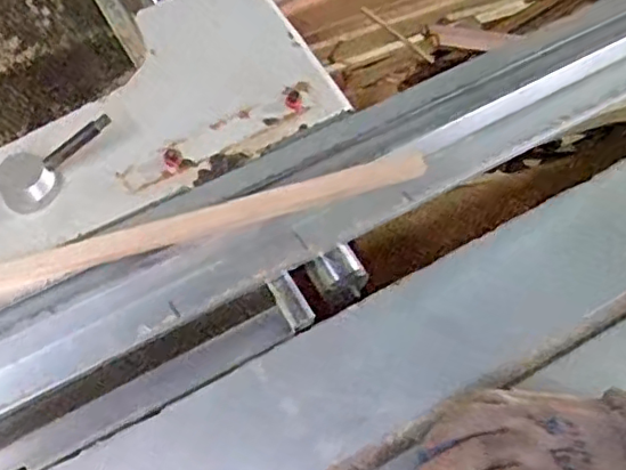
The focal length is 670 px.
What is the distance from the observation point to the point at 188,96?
1.949ft

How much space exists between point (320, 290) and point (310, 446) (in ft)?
0.47

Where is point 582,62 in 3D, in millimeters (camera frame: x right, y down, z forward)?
(245, -159, 652)

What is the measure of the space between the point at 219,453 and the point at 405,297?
0.667 ft

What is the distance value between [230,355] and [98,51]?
0.35m

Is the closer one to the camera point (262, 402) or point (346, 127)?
point (262, 402)

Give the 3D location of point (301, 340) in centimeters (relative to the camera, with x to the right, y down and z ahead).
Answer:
(-1.2, 8.9, 56.4)

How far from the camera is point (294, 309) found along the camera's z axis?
22.67 inches

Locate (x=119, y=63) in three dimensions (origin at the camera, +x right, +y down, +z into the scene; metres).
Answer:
(-0.199, -0.174, 0.670)

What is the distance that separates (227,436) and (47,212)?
9.28 inches

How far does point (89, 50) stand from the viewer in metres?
0.67

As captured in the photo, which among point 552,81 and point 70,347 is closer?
point 70,347

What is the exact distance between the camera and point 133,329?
1.790 feet

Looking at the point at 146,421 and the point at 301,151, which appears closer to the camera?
the point at 146,421

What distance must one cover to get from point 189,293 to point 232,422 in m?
0.11

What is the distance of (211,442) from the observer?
52.7 cm

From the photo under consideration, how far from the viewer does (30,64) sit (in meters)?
0.66

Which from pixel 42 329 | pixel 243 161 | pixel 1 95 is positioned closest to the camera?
pixel 42 329

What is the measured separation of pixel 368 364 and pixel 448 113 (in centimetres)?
23.4

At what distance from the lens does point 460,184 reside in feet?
2.10

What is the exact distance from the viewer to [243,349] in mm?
553

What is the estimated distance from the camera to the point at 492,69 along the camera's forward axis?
2.116ft

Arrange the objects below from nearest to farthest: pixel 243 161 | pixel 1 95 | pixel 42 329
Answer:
pixel 42 329
pixel 243 161
pixel 1 95
